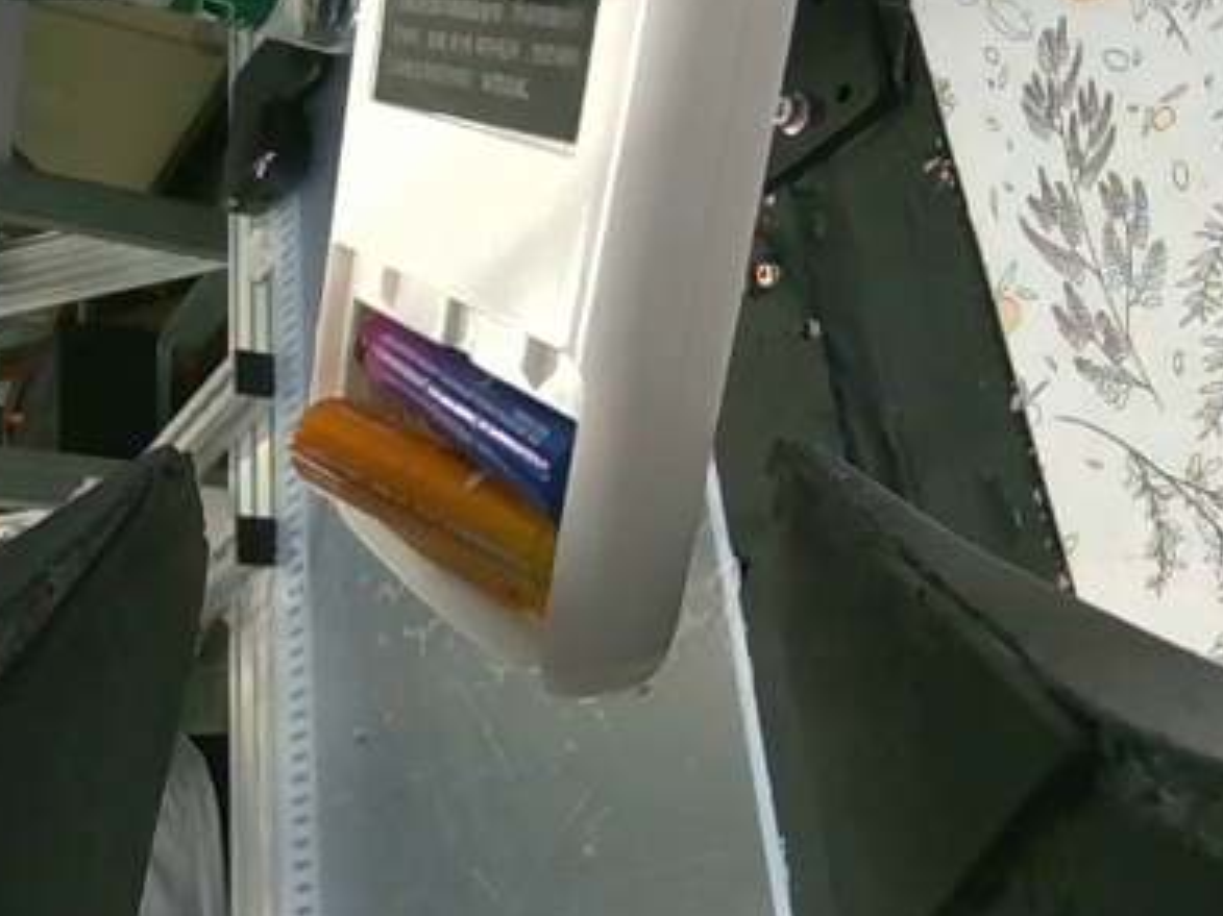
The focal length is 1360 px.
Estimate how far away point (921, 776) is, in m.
0.096
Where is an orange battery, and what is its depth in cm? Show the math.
Position in the image: (392, 470)
Endpoints: (405, 540), (458, 455)
Span in pixels = √((458 - 405)² + (540 - 455)²) = 100 px
Physical span ≈ 1.0 cm
Distance from the camera = focal length · physical span / span in pixels = 1360 · 1.0 / 100 = 13.6 cm
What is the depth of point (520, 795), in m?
0.534
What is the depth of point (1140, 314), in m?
0.341
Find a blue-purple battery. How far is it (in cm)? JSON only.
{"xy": [473, 407], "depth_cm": 12.9}
